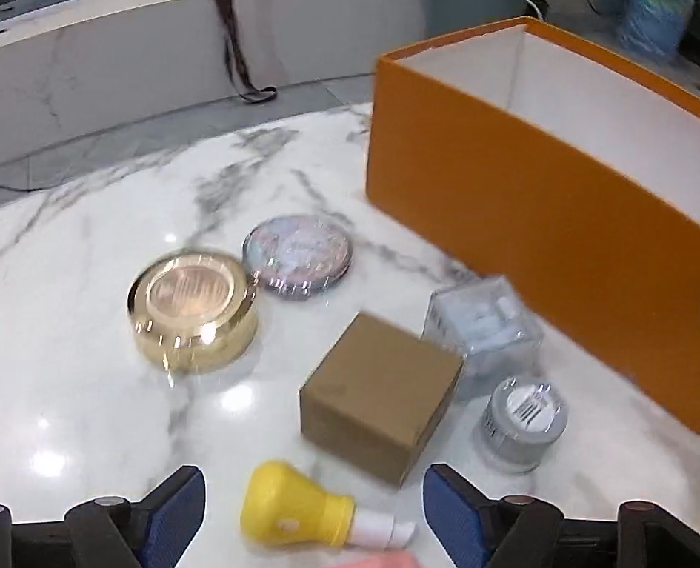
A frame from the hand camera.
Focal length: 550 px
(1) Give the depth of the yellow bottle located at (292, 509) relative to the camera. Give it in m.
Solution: ~0.212 meters
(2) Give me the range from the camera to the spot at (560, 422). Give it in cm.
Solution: ~24.7 centimeters
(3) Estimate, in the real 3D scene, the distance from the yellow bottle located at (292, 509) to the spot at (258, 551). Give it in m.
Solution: ~0.037 meters
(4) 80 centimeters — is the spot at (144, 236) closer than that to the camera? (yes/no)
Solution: yes
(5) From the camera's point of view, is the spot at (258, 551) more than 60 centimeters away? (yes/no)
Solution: no
